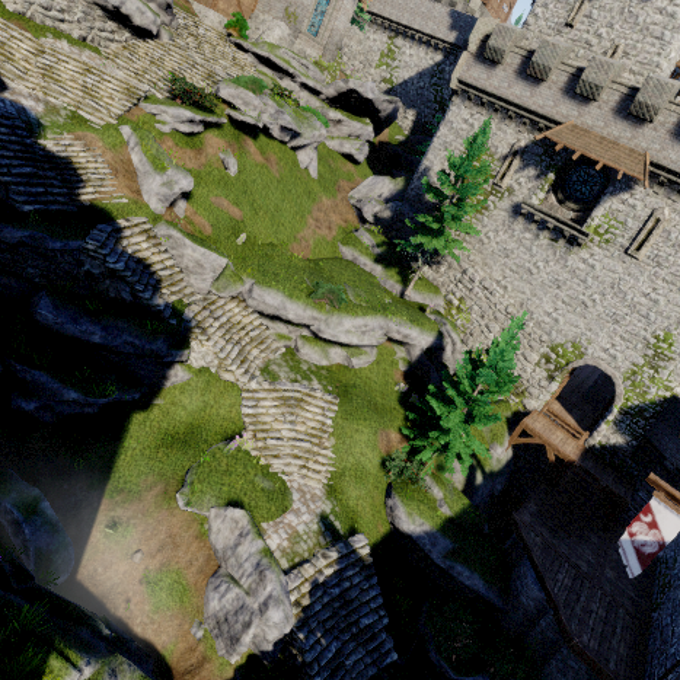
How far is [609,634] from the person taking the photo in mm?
17055

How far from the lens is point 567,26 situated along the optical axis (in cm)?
2763

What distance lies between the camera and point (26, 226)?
15434 mm

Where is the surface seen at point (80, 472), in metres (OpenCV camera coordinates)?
(-8.37, 4.25, 16.56)

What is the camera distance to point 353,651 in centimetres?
1604

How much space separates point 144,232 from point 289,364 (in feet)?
26.9

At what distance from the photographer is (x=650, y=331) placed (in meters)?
22.5

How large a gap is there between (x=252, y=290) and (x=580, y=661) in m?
19.1

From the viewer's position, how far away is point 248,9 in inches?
1269

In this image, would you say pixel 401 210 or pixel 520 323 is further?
pixel 401 210

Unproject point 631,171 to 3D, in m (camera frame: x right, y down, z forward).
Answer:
(14.43, -8.37, 21.20)

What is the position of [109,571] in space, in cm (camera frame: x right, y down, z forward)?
(-676, 683, 1525)

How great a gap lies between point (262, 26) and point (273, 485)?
30469 millimetres

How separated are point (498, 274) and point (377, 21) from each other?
33.5 m

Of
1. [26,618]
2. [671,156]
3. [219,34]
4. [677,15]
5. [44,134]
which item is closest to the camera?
[26,618]

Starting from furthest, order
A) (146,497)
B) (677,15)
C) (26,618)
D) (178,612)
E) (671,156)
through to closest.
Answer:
(677,15)
(671,156)
(146,497)
(178,612)
(26,618)

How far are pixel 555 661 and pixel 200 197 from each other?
942 inches

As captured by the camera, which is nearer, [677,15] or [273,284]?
[273,284]

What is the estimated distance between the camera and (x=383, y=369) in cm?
2388

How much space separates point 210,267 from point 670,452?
23.3 m

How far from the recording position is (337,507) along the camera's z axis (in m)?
18.8

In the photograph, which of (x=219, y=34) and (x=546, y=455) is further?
(x=219, y=34)

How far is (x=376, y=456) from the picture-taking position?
67.8 ft
